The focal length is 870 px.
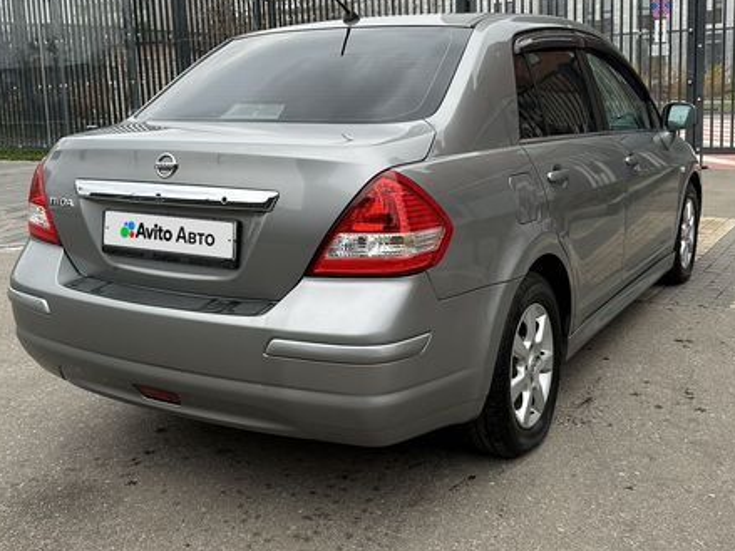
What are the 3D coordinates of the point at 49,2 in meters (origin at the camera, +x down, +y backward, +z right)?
(-4.97, -15.58, -5.80)

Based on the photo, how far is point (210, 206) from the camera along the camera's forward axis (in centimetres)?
266

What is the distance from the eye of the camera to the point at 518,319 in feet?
9.81

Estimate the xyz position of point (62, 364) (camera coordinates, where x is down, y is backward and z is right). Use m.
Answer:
(0.30, -3.04, -1.05)

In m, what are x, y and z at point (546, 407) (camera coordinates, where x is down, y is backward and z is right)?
(0.49, -3.32, 0.67)

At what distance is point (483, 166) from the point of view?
9.35ft

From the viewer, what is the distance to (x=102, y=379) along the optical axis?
293 cm

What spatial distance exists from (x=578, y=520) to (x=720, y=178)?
29.0 feet

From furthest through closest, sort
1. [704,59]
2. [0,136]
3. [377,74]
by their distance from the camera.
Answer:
[0,136], [704,59], [377,74]

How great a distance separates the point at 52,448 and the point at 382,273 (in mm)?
1722

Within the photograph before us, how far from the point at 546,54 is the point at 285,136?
1.44 meters

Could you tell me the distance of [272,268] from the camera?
2577 mm

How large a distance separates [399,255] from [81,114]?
47.3 ft

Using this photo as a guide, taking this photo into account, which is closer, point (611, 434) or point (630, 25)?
point (611, 434)

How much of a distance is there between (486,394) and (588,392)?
1187 millimetres

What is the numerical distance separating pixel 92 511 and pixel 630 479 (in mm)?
1811

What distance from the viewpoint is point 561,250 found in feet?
10.7

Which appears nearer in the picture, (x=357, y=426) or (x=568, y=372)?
(x=357, y=426)

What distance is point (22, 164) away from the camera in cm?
1454

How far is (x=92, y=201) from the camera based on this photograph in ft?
9.58

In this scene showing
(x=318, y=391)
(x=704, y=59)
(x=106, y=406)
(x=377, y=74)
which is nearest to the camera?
(x=318, y=391)

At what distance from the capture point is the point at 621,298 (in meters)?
4.20
